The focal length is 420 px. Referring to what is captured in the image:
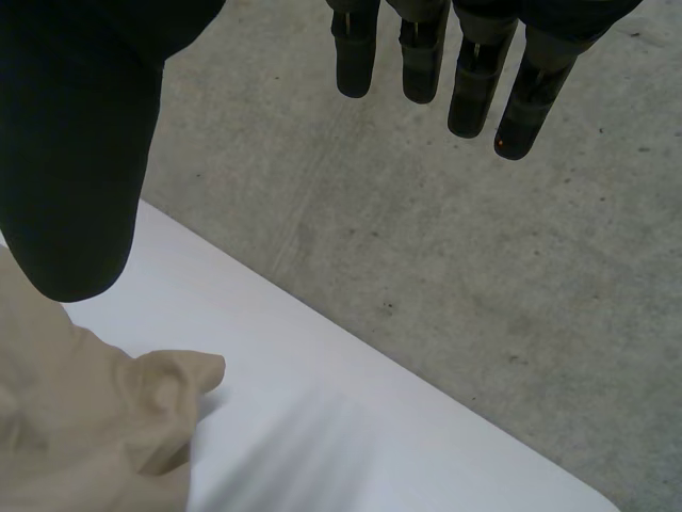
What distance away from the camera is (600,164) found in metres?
0.569

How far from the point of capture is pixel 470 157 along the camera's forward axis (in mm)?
622

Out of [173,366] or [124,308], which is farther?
[124,308]

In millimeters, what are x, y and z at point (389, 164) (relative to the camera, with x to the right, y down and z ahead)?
(82, -138, 662)

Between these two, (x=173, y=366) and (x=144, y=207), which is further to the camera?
(x=144, y=207)

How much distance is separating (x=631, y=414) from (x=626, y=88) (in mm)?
451

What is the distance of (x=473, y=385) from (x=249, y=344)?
0.359 meters

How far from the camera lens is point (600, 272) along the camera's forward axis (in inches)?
23.00

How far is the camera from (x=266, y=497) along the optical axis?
0.347 meters

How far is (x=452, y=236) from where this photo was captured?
64.4 cm

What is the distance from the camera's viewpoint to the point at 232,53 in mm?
727

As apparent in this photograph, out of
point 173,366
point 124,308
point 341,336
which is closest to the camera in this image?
point 173,366

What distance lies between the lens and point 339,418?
487mm

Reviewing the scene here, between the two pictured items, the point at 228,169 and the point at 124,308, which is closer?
the point at 124,308

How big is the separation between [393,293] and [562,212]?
10.80 inches

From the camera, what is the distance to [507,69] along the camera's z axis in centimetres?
58.8

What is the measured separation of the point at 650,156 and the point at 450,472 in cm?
48.1

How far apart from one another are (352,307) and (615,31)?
0.538 metres

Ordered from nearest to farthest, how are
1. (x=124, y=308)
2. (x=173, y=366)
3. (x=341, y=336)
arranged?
(x=173, y=366)
(x=124, y=308)
(x=341, y=336)

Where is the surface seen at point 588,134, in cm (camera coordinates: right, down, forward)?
(34.4, -16.1, 56.9)

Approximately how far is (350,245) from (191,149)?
1.152ft

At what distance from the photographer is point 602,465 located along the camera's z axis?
0.612 meters

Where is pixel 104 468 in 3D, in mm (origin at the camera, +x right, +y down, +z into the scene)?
(-155, 144, 277)
